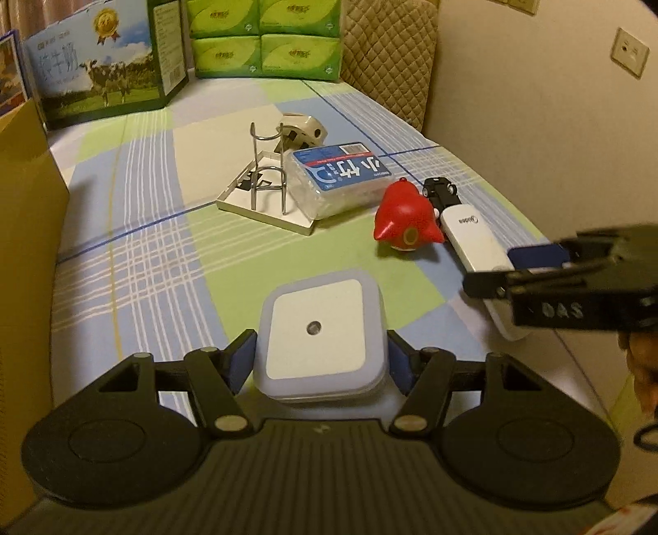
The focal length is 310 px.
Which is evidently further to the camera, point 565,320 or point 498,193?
point 498,193

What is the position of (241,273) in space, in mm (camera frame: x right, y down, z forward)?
(-57, 9, 214)

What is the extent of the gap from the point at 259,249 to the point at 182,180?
12.5 centimetres

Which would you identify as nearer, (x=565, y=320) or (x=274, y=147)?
(x=565, y=320)

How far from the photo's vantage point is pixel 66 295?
0.607ft

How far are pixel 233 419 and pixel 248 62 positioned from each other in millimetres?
537

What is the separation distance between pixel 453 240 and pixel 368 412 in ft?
0.447

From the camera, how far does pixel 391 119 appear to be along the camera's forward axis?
38.4cm

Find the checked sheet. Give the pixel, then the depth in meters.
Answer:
(165,255), 0.218 meters

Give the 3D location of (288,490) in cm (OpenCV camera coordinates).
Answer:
(-0.6, 4.0, 4.2)

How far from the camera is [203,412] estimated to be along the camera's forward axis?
0.062 m

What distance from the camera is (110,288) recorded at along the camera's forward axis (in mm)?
195

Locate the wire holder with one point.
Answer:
(267, 177)

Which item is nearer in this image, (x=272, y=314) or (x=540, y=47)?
(x=272, y=314)

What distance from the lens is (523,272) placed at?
14.4cm

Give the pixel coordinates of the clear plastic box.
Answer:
(341, 177)

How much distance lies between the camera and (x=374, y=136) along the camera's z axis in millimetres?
350

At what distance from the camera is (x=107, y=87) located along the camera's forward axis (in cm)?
32.8

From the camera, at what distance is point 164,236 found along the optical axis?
23.0 centimetres

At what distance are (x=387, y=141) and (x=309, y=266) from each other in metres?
0.211

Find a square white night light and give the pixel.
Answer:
(319, 329)
